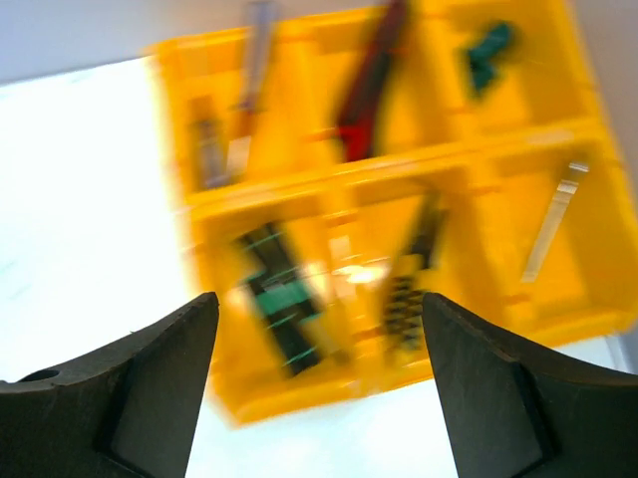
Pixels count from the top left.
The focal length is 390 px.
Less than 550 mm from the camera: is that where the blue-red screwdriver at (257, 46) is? yep
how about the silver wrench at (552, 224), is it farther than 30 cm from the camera yep
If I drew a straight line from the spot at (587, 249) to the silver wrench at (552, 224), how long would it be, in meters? The distance is about 0.039 m.
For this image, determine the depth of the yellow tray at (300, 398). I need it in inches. Close to 12.5 in.
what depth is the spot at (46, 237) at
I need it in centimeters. I'd say 36.6 cm.
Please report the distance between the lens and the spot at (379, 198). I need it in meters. The spot at (379, 198) sits about 0.370 m away.
